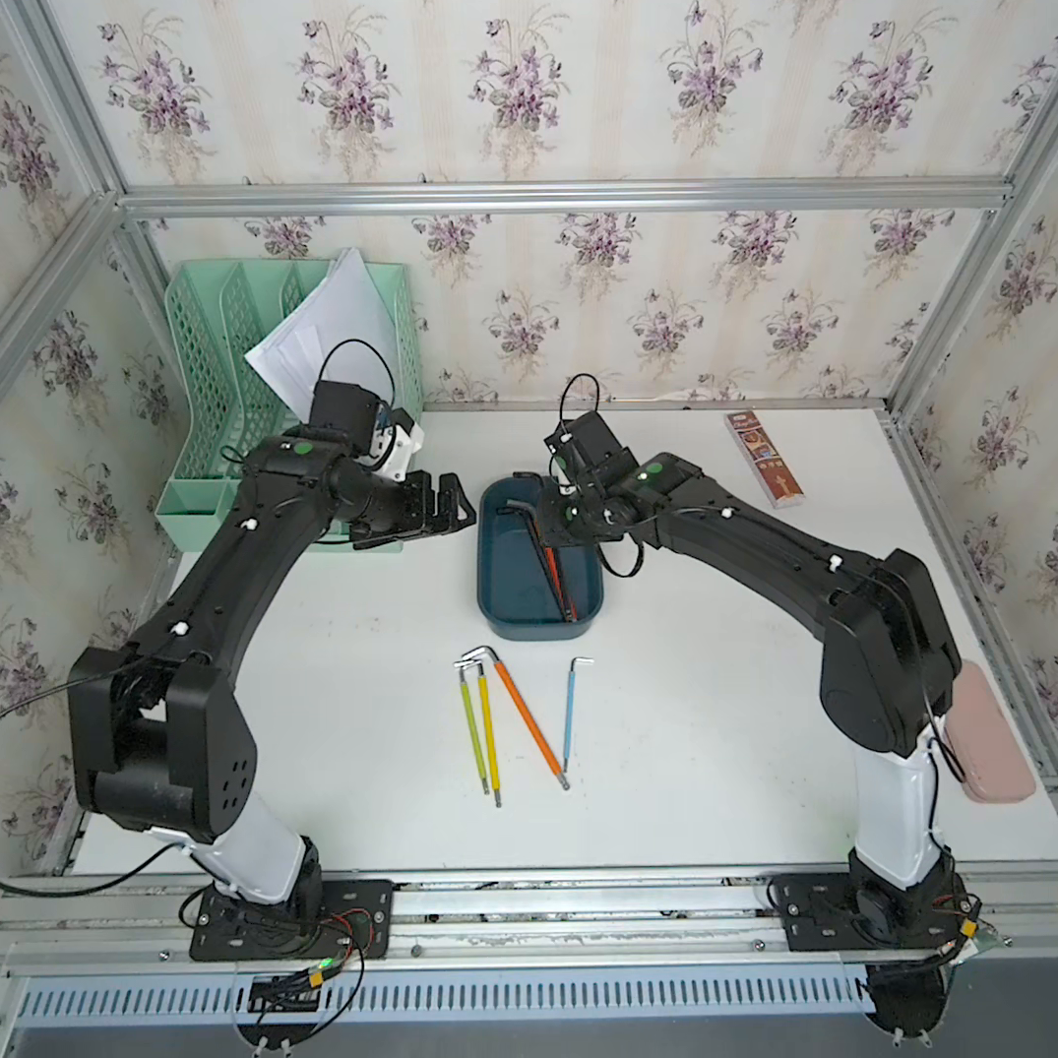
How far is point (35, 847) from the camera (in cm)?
81.5
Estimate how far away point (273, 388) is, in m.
0.931
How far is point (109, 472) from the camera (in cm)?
98.0
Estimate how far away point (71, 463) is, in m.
0.910
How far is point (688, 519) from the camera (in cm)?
61.6
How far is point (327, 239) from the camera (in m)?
1.041
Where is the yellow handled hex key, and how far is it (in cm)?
(487, 715), 88.7 cm
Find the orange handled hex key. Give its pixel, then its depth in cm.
(504, 674), 92.1 cm
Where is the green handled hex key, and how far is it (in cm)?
(460, 668), 92.6 cm
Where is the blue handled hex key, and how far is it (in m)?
(571, 676), 0.922 m
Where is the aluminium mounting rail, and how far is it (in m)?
(522, 925), 0.759 m
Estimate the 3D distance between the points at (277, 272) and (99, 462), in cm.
35.6
